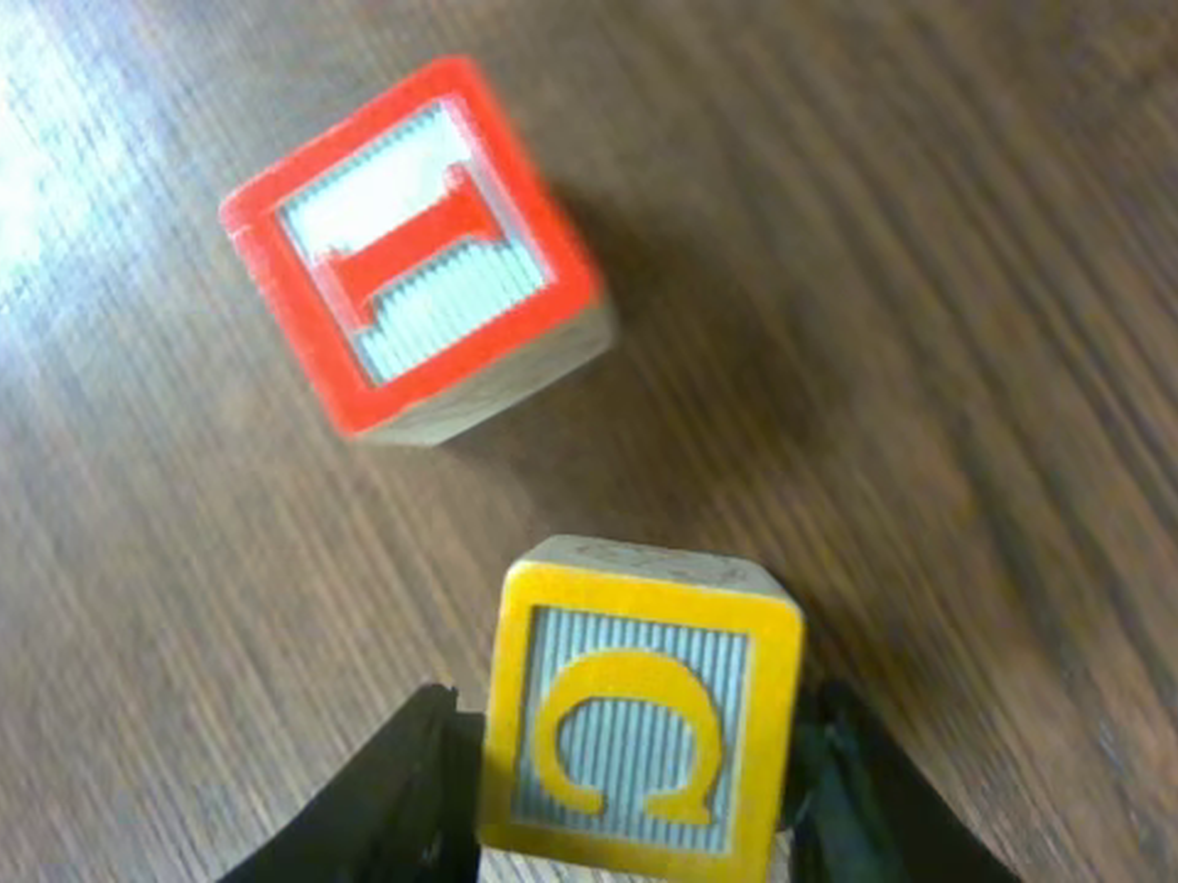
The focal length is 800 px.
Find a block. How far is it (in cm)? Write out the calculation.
Location: (406, 241)
Edge pixels: (291, 341), (547, 190)
Apparent size = sqrt((547 - 291)**2 + (341 - 190)**2) = 297 px
Physical size ~ 3.1 cm
Distance from the camera = focal length * physical size / apparent size = 800 * 3.1 / 297 = 8.4 cm
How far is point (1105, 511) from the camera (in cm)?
10.4
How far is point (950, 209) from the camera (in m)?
0.11
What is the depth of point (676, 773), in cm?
7.8
